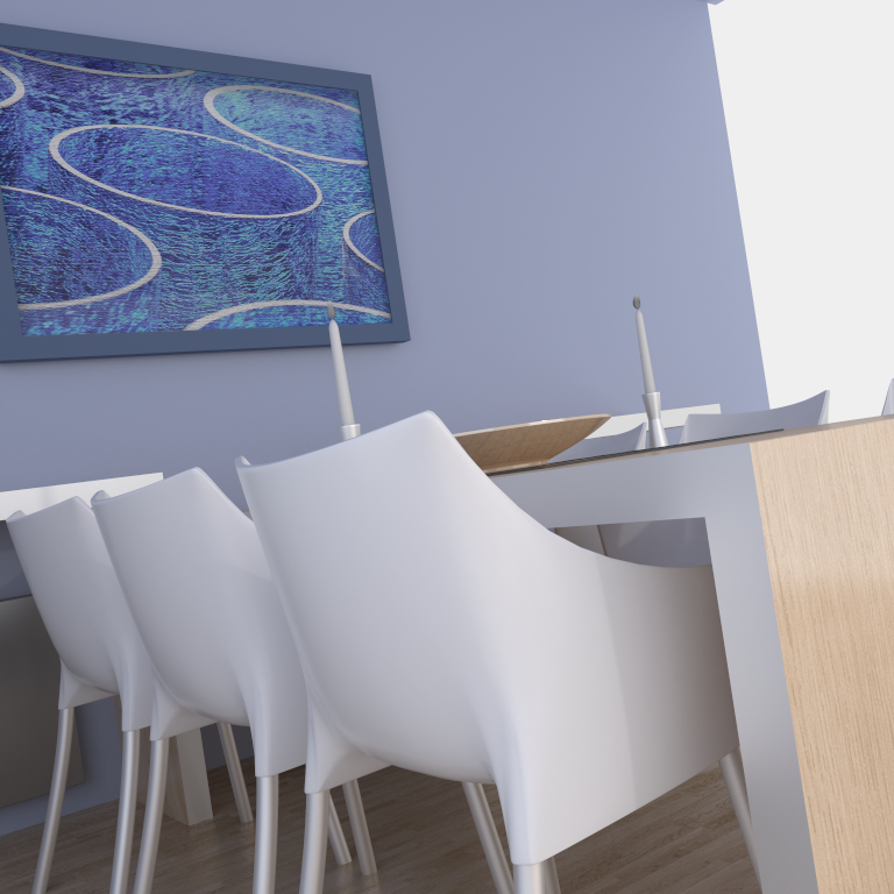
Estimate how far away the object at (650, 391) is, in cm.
228.7
